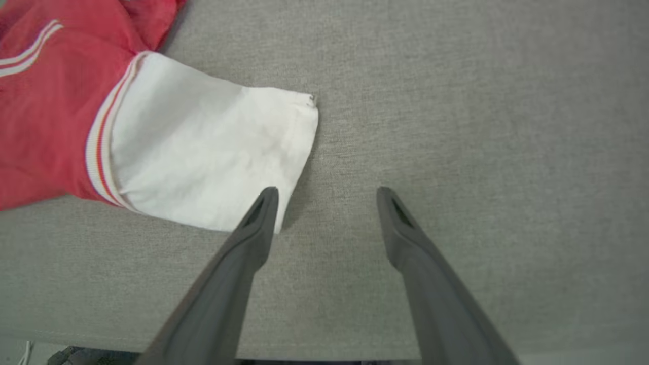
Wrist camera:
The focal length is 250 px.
Query: please estimate depth for the white sleeve at (203, 152)
I need it in mm. A rough figure will do. Format: JSON
Result: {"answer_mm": 136}
Query: How far back from the lens is the point at (243, 297) (mm)? A rough figure will do. Format: JSON
Result: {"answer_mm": 69}
Query: What is the distance between the camera and the point at (184, 130) (mm)? A rough figure will do. Format: JSON
Result: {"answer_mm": 135}
Query: Can you tell how far the point at (478, 102) is from the camera (mm)? A rough figure will do. Format: JSON
Result: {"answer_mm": 137}
Query: Between the point at (509, 58) and the white sleeve at (203, 152), how far is it (mm)? A rough figure will do. Format: JSON
Result: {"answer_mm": 182}
Query: What's the z-distance of the point at (426, 204) from the camera (mm)? A rough figure will do. Format: JSON
Result: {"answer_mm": 135}
Query: Depth of the point at (509, 58) from the viewer (mm)? A rough figure will do. Format: JSON
Result: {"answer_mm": 137}
Query: How far from the camera would you say the point at (311, 201) is (mm)? A rough figure will do. Format: JSON
Result: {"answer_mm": 143}
